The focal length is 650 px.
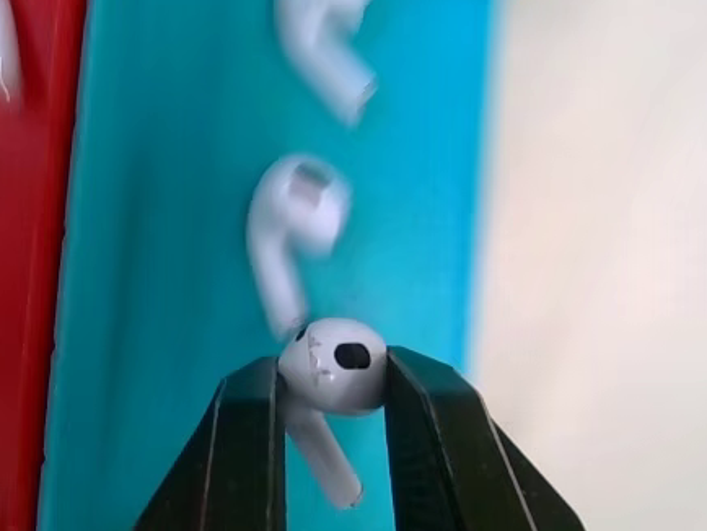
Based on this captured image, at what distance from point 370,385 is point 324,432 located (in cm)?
1.7

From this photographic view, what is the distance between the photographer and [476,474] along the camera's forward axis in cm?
6.7

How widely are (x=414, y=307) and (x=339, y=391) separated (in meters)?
0.060

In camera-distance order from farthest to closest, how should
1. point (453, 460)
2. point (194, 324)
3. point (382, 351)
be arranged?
point (194, 324) → point (382, 351) → point (453, 460)

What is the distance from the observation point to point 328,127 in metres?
0.147

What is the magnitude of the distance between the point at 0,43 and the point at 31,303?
53 millimetres

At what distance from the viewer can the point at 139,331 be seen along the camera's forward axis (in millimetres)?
125

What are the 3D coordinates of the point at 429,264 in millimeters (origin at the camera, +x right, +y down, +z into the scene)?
(17, 0, 152)

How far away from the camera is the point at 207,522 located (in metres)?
0.061

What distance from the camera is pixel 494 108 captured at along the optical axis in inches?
6.37

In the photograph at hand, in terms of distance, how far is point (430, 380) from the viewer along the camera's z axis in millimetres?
83

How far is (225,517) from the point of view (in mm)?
61

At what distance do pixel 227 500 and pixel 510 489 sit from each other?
0.029m

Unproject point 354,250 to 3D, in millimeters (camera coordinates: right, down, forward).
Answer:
(0, -3, 147)

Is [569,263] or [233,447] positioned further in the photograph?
[569,263]

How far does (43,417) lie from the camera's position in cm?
11.3

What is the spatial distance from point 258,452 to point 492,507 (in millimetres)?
25

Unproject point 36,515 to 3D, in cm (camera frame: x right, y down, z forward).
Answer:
(-5.6, 4.4, 10.7)

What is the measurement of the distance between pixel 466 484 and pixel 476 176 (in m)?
0.102

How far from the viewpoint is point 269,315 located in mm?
137

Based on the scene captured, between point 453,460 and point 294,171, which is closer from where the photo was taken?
point 453,460

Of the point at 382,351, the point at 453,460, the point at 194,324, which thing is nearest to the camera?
the point at 453,460
